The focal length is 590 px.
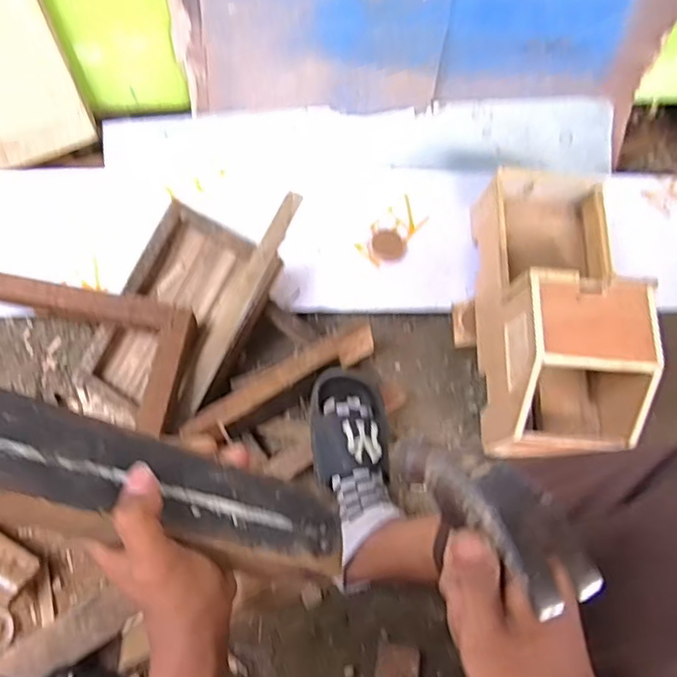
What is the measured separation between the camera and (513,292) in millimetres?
832

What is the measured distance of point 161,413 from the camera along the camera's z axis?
0.765 meters

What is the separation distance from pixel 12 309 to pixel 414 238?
2.120 feet

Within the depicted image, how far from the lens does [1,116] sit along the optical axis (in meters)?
0.879

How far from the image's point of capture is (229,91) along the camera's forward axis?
3.139 feet

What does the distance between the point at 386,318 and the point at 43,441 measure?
711mm

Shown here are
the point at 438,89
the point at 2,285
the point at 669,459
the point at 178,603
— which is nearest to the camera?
the point at 178,603

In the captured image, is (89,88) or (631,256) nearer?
(89,88)

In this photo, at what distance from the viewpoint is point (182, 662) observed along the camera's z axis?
0.301 metres

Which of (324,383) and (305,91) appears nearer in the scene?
(324,383)

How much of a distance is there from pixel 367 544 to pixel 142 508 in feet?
1.535

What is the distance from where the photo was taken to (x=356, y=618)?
76.9 cm

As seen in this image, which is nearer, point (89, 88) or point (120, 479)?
point (120, 479)

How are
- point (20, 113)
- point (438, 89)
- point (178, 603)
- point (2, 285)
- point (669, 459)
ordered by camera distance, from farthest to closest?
point (438, 89) > point (20, 113) > point (2, 285) > point (669, 459) > point (178, 603)

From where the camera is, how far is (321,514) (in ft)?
1.217

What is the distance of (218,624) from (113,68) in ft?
2.963

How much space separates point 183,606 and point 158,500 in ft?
0.202

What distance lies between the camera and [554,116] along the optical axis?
1049 mm

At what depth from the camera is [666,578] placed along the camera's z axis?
429 mm

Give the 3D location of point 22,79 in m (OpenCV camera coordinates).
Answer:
(-0.481, -0.388, 0.872)

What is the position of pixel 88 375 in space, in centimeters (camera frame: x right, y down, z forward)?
(-37.9, 5.7, 84.3)

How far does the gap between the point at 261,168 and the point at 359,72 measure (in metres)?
0.212

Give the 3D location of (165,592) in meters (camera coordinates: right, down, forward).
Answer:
(-0.091, 0.133, 0.288)
